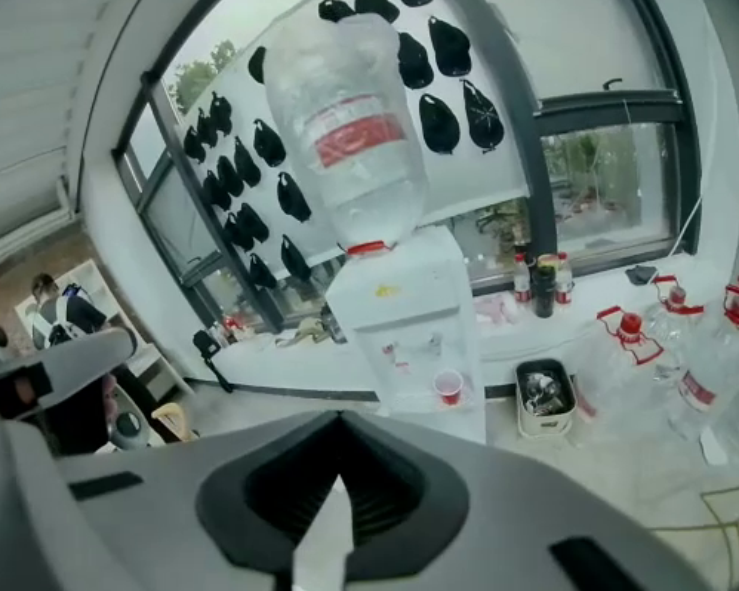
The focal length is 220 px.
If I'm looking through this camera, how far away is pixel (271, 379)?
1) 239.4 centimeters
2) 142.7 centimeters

2) 142.7 centimeters

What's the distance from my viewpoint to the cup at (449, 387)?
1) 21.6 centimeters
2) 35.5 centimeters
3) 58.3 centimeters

3) 58.3 centimeters

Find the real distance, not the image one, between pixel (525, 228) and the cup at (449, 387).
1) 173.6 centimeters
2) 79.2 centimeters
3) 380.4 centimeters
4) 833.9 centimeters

2) 79.2 centimeters

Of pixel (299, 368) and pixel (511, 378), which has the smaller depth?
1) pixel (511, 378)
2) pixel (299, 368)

1) pixel (511, 378)

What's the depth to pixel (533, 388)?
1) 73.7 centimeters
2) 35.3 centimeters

1) 73.7 centimeters

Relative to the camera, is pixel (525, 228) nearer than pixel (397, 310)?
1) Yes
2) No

2) No

